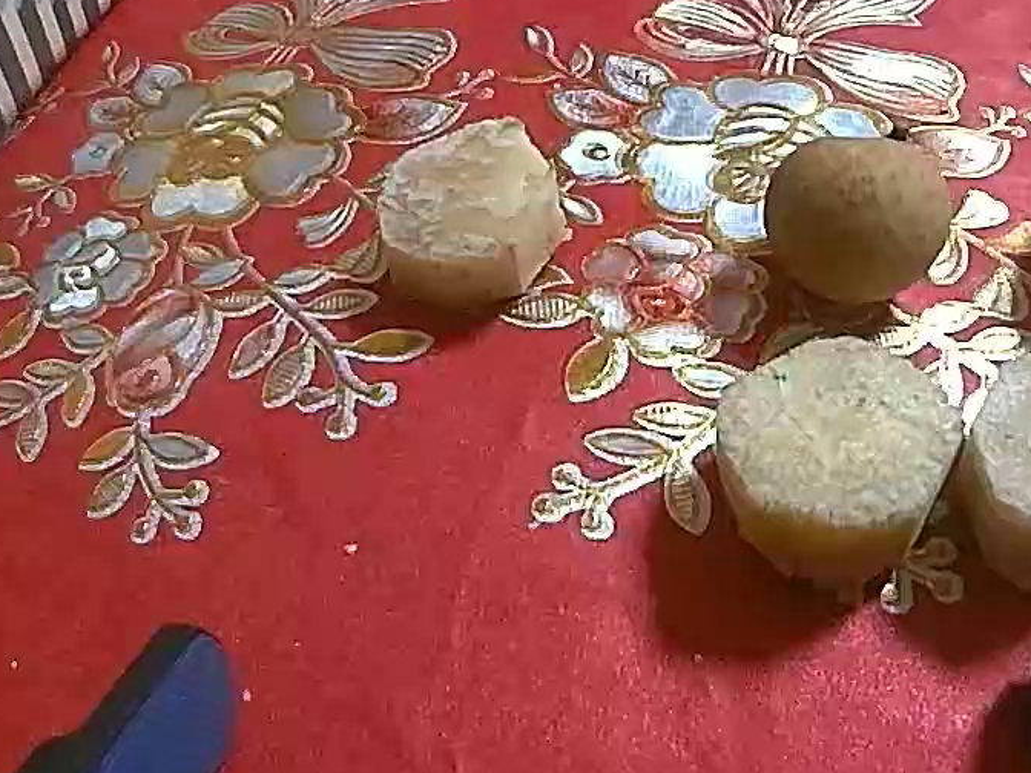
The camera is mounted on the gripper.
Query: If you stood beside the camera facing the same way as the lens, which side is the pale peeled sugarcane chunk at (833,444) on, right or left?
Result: right
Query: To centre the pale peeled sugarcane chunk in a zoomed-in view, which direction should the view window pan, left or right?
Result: right
